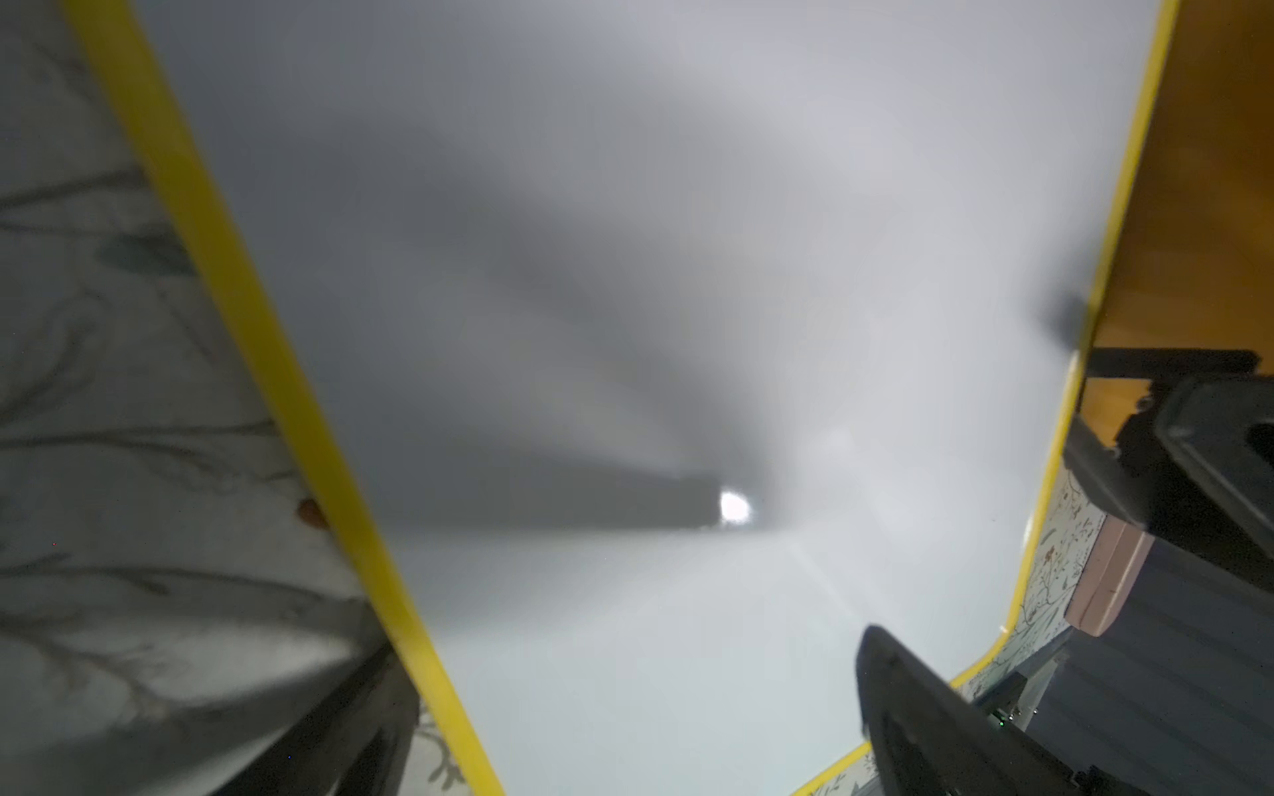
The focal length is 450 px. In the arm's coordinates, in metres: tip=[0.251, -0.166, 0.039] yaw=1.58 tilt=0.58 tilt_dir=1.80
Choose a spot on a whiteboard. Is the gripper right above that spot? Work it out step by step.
Whiteboard: pixel (669, 258)
Spot straight below the gripper: (602, 603)
Error right in the picture ≈ 0.012 m
Error up in the picture ≈ 0.074 m
Picture right, in the arm's axes = (cos(yaw), sin(yaw)) = (cos(1.58), sin(1.58)) = (-0.009, 1.000)
Picture up, in the arm's axes = (-sin(yaw), cos(yaw)) = (-1.000, -0.009)
Move = error right × picture right + error up × picture up = 0.012 × (-0.009, 1.000) + 0.074 × (-1.000, -0.009) = (-0.074, 0.011) m
New position = tip + move = (0.251, -0.166) + (-0.074, 0.011) = (0.177, -0.155) m
Distance to move = √((-0.074)² + 0.011²) = 0.075 m
Lined up (within 0.02 m)? 0.075 ≥ 0.02, so no
